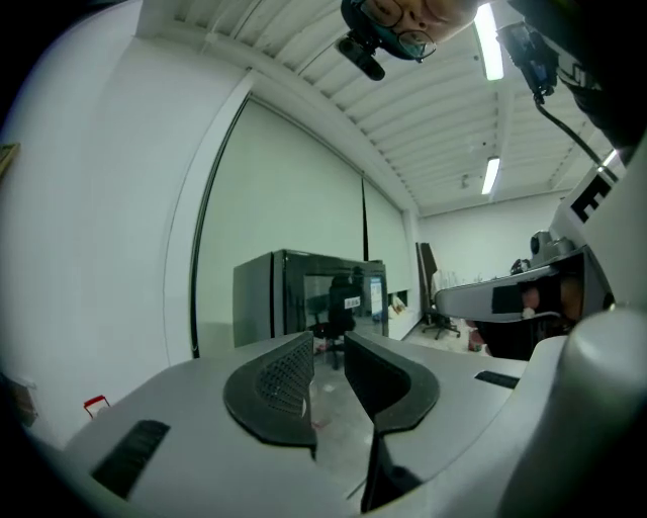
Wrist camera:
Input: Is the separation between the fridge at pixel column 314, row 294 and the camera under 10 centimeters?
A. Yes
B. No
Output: B
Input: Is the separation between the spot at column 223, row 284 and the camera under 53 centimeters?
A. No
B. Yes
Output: A
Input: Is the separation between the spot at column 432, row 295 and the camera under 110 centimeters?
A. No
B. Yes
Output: A
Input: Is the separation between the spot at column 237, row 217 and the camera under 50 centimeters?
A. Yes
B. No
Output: B
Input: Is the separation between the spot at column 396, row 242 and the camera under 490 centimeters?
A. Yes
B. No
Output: A
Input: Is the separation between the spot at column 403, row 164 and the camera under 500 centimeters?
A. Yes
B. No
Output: A
